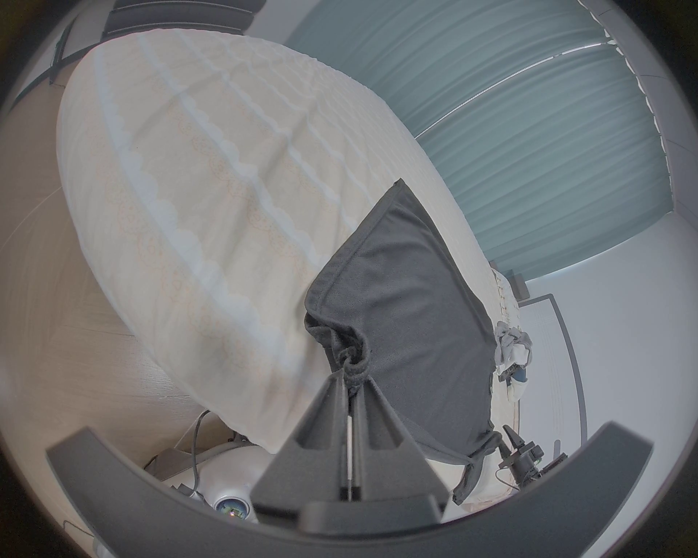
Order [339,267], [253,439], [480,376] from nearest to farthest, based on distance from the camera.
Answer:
[253,439], [339,267], [480,376]

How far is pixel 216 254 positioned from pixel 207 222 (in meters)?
0.02

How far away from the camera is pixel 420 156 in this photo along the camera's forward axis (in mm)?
785

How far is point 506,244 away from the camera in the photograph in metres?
1.41

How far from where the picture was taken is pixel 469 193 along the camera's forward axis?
4.317 ft

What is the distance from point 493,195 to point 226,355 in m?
1.84

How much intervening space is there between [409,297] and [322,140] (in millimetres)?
251

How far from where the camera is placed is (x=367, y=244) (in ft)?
0.71

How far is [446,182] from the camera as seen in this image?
4.438ft

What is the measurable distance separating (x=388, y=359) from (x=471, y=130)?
1.69 meters

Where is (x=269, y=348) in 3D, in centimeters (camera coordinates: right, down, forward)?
(-5.2, 4.6, 11.4)

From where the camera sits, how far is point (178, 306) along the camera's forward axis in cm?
8.4

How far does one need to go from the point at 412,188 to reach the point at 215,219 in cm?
45.4

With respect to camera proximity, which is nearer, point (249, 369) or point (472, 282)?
point (249, 369)

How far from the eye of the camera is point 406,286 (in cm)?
24.4

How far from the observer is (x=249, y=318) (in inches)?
4.34

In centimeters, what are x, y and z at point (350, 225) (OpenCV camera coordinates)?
(0.2, -6.1, 20.9)

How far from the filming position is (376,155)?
0.35 meters

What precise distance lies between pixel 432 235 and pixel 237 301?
37.5cm

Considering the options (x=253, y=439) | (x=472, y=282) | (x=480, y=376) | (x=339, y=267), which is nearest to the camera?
(x=253, y=439)

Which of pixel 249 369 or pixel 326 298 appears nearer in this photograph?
pixel 249 369

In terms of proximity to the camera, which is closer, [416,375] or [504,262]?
[416,375]

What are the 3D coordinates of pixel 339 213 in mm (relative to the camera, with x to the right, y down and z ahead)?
(-10, -72, 202)
